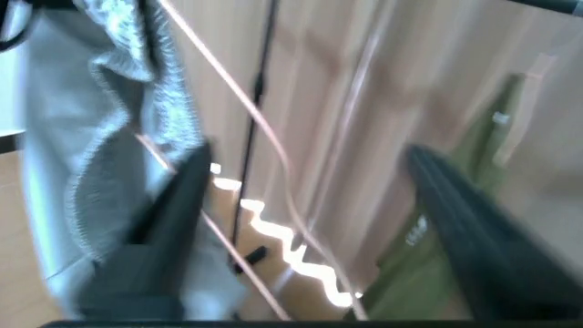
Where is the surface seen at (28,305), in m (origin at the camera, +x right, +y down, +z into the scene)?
(-0.879, 0.480, 0.983)

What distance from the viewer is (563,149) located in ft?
1.754

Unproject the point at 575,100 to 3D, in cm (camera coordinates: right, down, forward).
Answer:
(49.2, -10.9, 49.3)

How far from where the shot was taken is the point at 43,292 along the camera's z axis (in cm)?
102.2

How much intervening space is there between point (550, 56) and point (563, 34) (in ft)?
0.113

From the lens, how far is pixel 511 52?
1.698 ft

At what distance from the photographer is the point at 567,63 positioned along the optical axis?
478 mm

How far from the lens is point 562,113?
511 millimetres

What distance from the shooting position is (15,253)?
3.626ft

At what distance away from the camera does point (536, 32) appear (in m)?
0.484

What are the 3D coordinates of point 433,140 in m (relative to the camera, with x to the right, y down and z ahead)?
(0.341, -0.055, 0.686)

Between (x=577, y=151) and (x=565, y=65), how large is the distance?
0.527 feet

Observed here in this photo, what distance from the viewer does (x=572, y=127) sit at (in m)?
0.511

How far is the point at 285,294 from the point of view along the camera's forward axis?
1.104 metres
